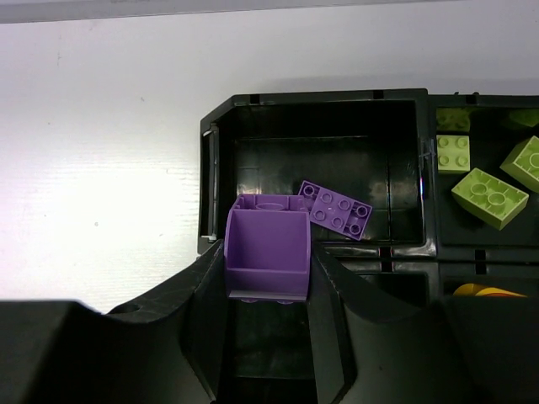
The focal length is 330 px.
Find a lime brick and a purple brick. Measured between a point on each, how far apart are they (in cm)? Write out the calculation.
Lime brick: at (489, 198), depth ≈ 27.9 cm
Purple brick: at (338, 212), depth ≈ 28.1 cm
Gap across the image ≈ 12.9 cm
Depth gap = 28.1 - 27.9 = 0.2 cm
Total distance = √(gap across the image² + depth gap²) = √(12.9² + 0.2²) = 12.9 cm
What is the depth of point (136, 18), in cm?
34.2
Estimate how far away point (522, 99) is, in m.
0.236
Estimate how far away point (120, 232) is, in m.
0.316
